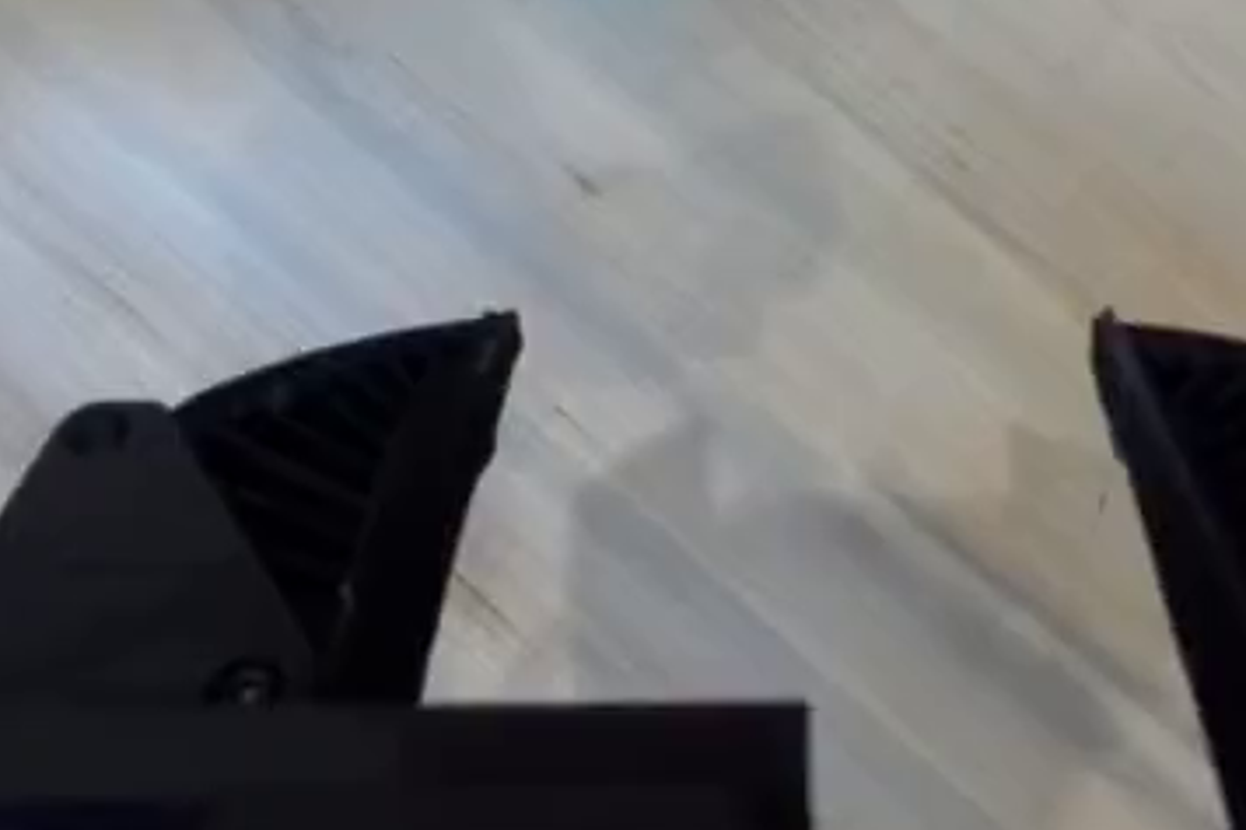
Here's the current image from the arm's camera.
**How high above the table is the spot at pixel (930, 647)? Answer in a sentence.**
It's 0 mm up.

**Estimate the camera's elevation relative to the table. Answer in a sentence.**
The camera is at 433 mm.

